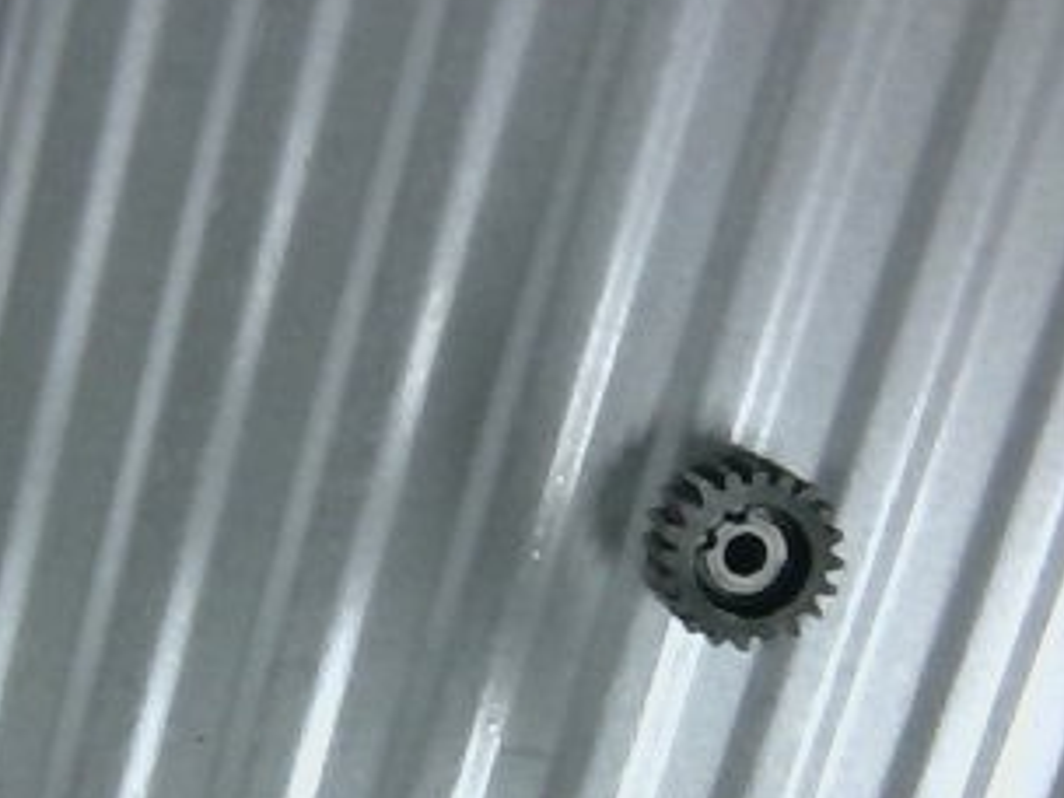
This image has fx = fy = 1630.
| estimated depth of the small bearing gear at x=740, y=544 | 18.9 cm |
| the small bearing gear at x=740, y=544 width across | 2.1 cm |
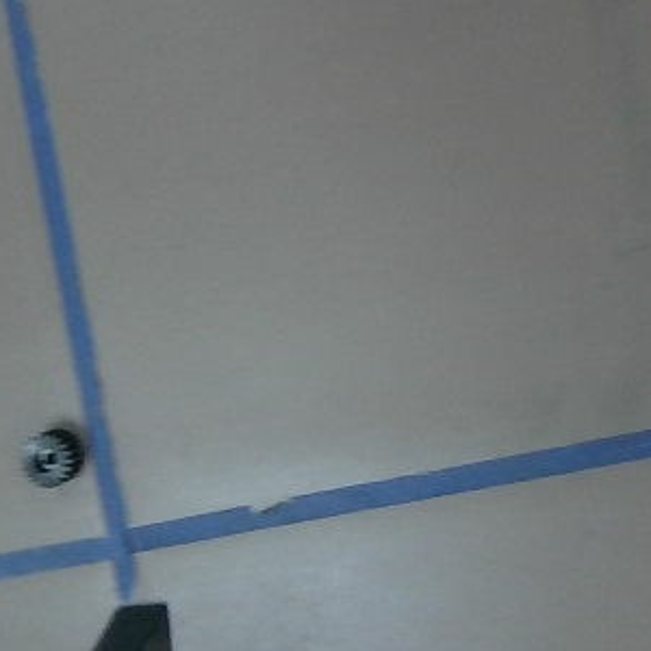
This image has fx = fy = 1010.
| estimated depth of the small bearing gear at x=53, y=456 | 39.4 cm |
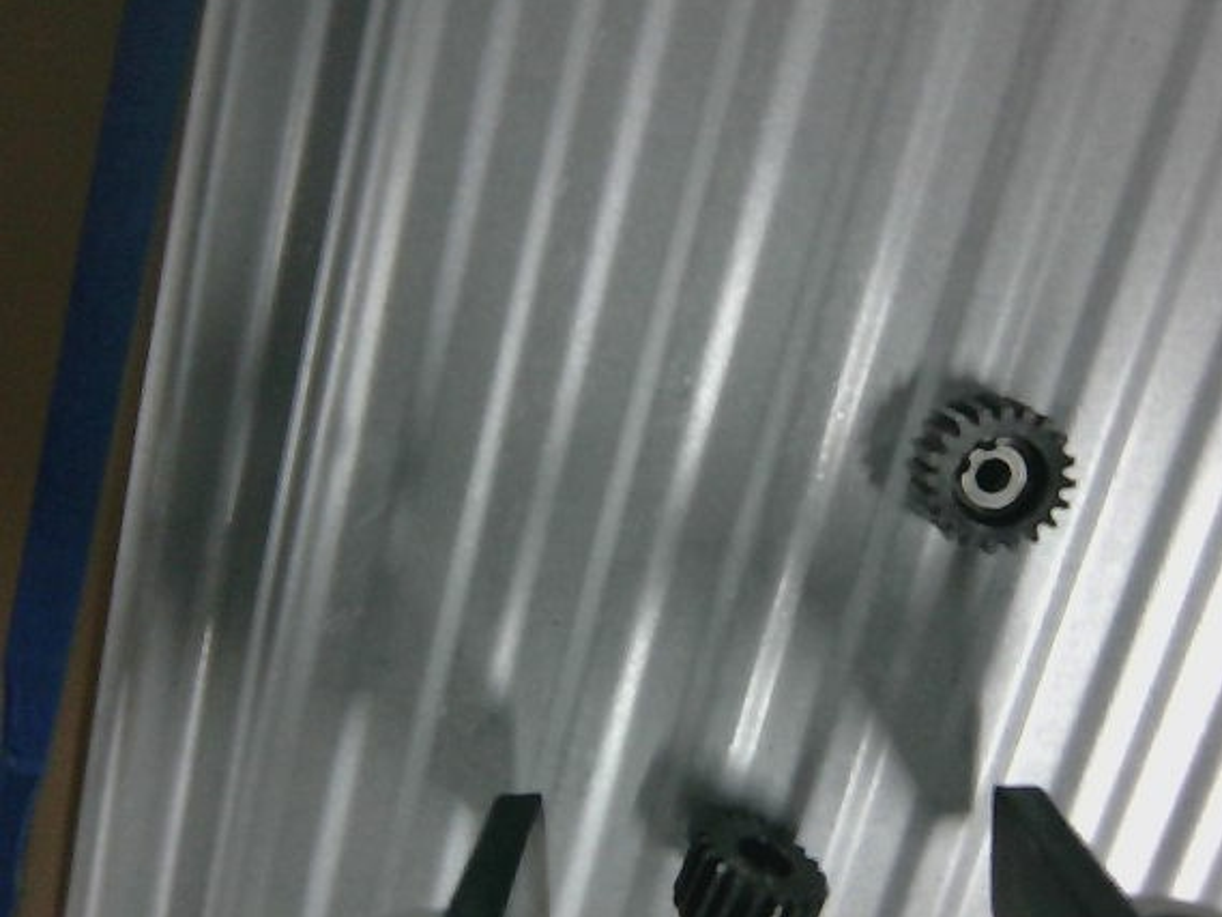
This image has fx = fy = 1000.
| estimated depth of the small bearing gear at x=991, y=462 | 14.2 cm |
